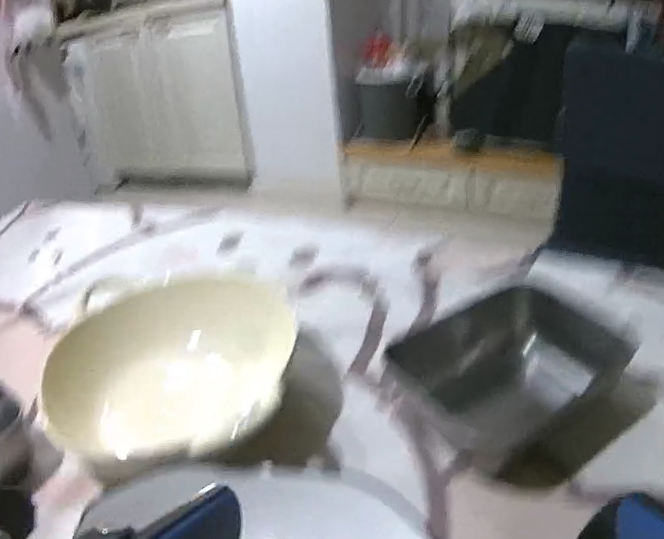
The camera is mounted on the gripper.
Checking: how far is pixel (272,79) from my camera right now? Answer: 226.0 centimeters
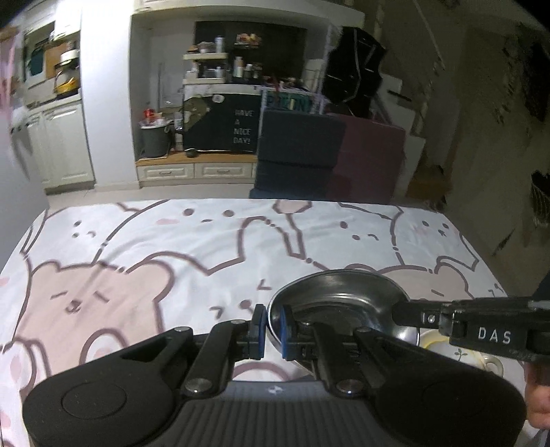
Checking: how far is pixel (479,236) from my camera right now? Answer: 211.1 centimeters
